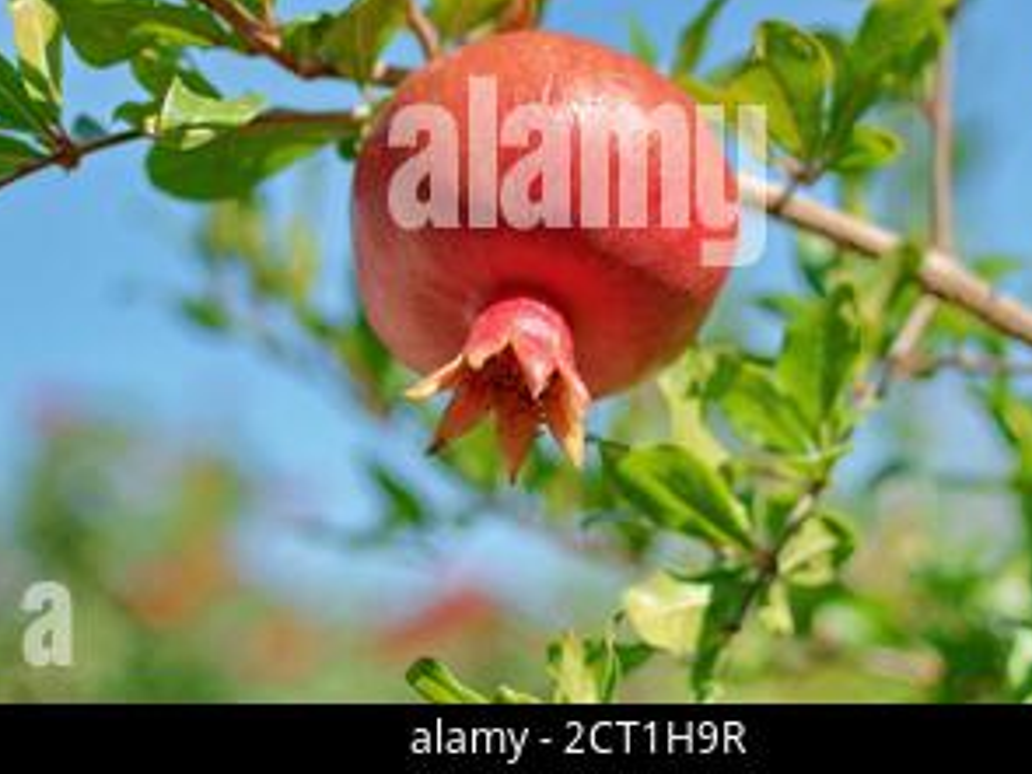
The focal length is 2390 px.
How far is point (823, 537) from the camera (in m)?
0.573
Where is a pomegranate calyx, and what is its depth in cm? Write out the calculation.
Position in the image: (512, 383)
Endpoints: (442, 365), (589, 401)
Apparent size = √((589 − 442)² + (401 − 365)²) = 151 px
Physical size ≈ 3.1 cm
Depth = focal length × physical size ÷ apparent size = 2390 × 3.1 ÷ 151 = 49.1 cm
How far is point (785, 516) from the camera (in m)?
0.577
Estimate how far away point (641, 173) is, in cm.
48.3
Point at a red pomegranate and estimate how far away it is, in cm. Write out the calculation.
Position in the image: (540, 232)
Endpoints: (509, 471), (589, 43)
Apparent size = √((589 − 509)² + (471 − 43)²) = 435 px
Physical size ≈ 8.8 cm
Depth = focal length × physical size ÷ apparent size = 2390 × 8.8 ÷ 435 = 48.3 cm
